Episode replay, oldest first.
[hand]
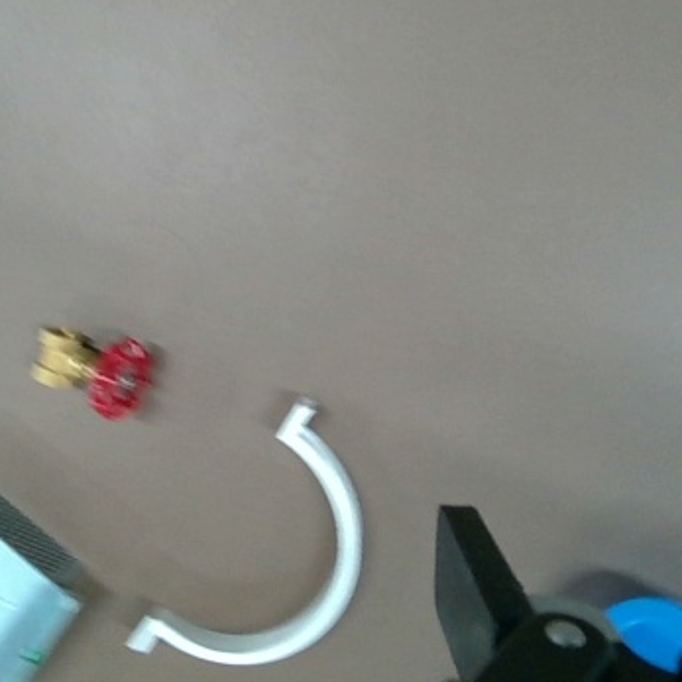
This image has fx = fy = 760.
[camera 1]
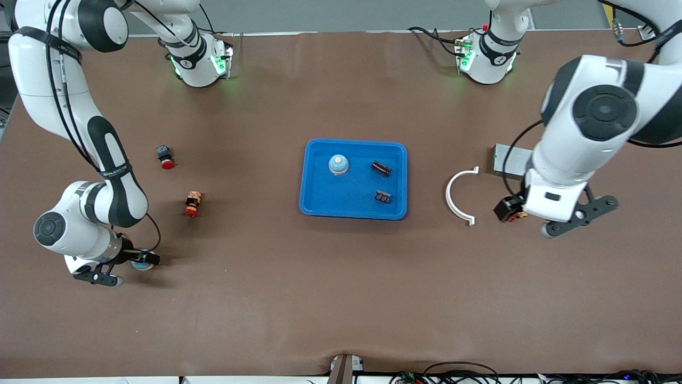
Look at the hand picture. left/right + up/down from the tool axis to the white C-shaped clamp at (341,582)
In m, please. 0.059 to the right and 0.162 down
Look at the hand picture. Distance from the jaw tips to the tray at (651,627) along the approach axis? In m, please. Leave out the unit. 0.274
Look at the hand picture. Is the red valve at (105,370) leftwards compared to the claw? yes
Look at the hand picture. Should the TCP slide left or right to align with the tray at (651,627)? right
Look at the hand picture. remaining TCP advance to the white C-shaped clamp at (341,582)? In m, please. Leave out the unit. 0.288
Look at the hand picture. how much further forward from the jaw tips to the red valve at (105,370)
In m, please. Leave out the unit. 0.297
